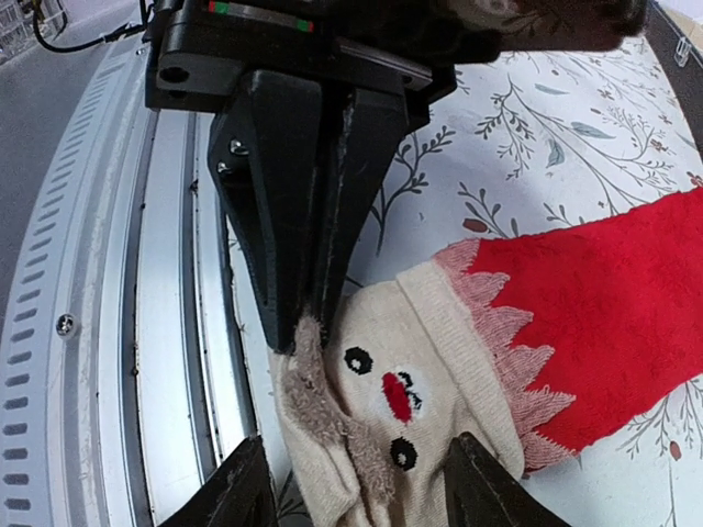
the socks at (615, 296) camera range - 11 cm
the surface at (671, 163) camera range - 17 cm
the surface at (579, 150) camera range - 18 cm
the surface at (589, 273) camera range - 12 cm
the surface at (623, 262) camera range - 12 cm
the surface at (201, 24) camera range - 7 cm
